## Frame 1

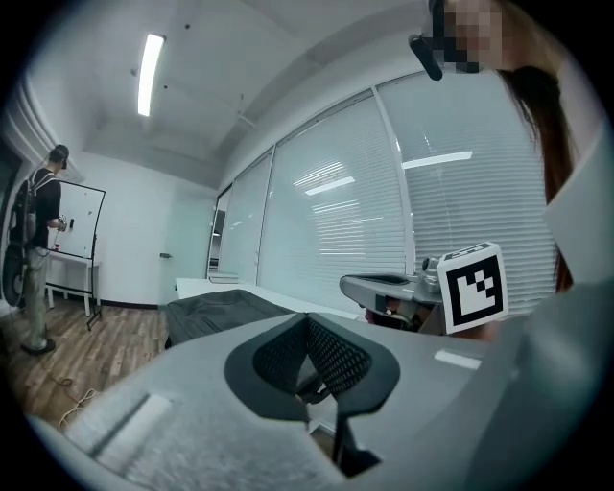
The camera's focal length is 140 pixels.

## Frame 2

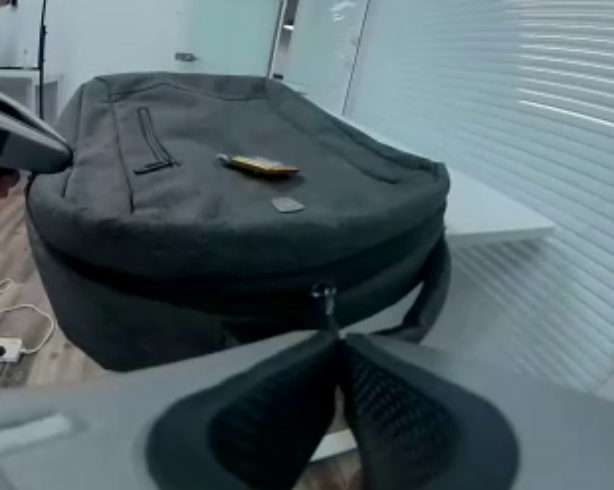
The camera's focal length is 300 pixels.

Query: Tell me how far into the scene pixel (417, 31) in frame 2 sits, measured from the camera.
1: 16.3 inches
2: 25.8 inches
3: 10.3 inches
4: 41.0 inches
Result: 2
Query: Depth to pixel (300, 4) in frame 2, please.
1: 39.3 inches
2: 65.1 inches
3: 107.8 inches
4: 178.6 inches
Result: 2
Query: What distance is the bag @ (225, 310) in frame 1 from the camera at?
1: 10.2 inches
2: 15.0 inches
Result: 2
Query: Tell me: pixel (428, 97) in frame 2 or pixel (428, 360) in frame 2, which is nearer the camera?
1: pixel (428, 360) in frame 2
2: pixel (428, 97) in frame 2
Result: 1
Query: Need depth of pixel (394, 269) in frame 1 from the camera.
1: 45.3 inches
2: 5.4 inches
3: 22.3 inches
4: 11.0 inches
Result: 3
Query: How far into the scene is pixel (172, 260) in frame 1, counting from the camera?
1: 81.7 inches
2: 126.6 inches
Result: 1
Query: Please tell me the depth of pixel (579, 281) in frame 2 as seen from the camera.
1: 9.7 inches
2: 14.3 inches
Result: 2
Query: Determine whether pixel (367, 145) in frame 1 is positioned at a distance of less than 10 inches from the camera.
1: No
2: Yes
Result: 1
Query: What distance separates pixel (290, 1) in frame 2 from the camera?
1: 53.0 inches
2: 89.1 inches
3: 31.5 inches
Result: 2
